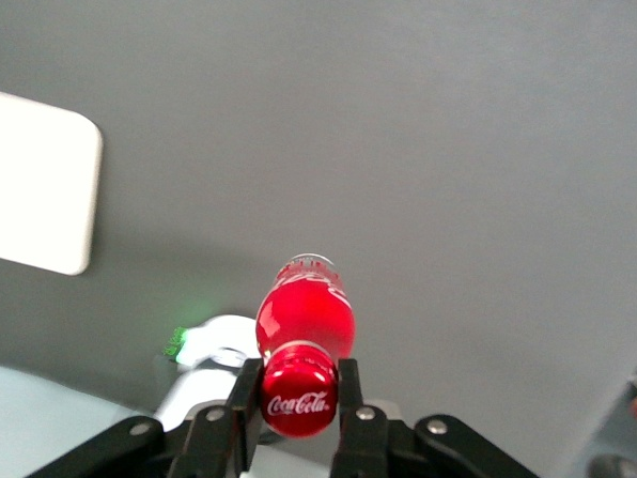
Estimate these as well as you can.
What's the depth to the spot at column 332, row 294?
20.3 cm
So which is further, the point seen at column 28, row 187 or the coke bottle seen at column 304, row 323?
the point seen at column 28, row 187
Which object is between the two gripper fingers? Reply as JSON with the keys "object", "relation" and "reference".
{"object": "red Coca-Cola bottle", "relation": "between", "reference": "two black gripper fingers"}
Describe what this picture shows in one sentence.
A black two-fingered gripper holds a red Coca-Cola bottle in front of a plain grey surface, with a white rounded-corner panel at the left edge.
